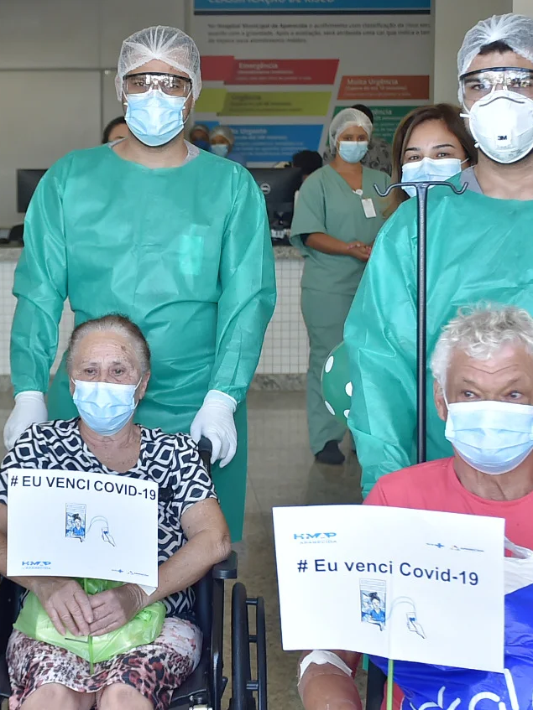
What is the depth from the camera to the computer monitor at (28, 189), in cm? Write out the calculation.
Edge pixels: (25, 168), (25, 213)
Physical span across the view ~ 26.9 cm
Span in pixels = 213 - 168 = 45 px
Focal length ~ 1200 px
Distance from the camera = focal length * physical span / span in pixels = 1200 * 26.9 / 45 = 717.3 cm
